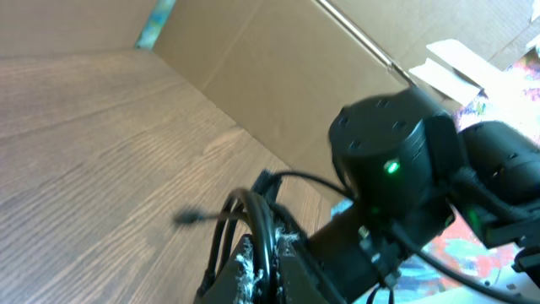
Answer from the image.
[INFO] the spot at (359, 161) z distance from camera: 162 mm.
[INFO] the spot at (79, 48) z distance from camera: 646 mm.
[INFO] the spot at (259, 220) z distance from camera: 91 mm.
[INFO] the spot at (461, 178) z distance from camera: 179 mm.
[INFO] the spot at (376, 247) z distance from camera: 193 mm.
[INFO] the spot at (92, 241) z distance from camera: 387 mm.
